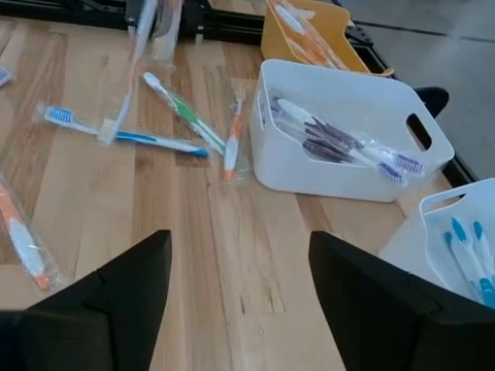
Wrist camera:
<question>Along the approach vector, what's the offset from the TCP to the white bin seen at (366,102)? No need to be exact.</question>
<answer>34 centimeters.</answer>
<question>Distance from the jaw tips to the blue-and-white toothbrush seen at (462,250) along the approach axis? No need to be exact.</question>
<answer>19 centimeters.</answer>
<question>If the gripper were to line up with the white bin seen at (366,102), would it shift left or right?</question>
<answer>Right.</answer>
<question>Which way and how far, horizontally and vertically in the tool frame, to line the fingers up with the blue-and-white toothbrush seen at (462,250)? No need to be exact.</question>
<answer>Right: 24 centimeters, then down: 12 centimeters.</answer>
